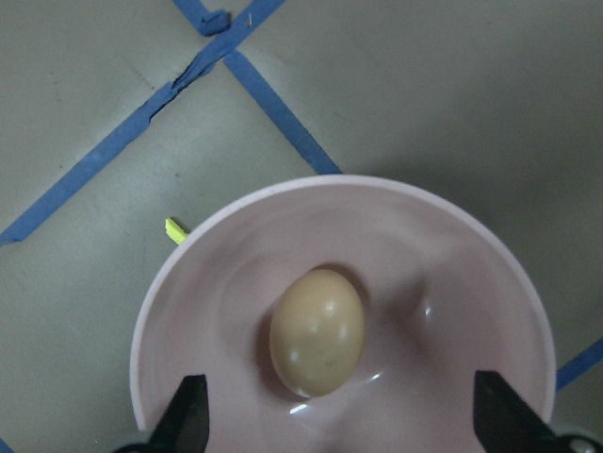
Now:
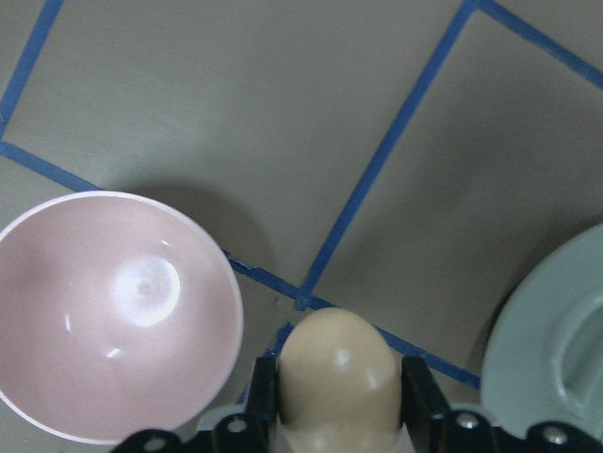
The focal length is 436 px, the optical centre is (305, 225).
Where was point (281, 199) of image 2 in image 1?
[560, 277]
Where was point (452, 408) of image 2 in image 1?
on the gripper
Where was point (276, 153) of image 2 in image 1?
[585, 215]
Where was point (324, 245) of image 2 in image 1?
[584, 358]
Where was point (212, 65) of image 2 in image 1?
[561, 67]
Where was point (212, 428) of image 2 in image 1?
on the gripper
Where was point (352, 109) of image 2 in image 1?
out of view
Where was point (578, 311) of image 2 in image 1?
out of view
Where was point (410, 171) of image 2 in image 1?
out of view
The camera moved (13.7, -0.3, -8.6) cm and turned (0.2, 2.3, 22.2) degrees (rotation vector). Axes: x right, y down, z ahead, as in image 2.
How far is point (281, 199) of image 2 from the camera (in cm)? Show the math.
Same point in image 1: (560, 277)
Lens distortion: small
Without the rotation = (560, 277) rotated by (-0.2, -2.3, -22.2) degrees = (538, 183)
Shift in x = 538 - 281 = 257 px
Pixels from centre = 538 - 305 = 233 px
Depth = (focal length × move right - pixels from centre × move ahead) / shift = (436 × 13.7 - 233 × (-8.6)) / 257 = (5973.2 - (-2003.8)) / 257 = 7977 / 257 = 31.0 cm
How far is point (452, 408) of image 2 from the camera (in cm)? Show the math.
Same point in image 1: it moves with the camera, so can't triangulate
Depth ≈ 12.0 cm
